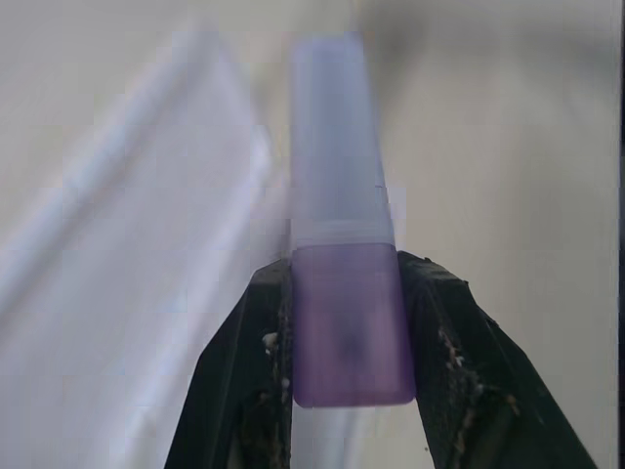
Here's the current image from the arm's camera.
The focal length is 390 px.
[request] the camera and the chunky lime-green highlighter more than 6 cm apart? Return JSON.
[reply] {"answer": null}
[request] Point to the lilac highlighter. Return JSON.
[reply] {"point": [342, 264]}
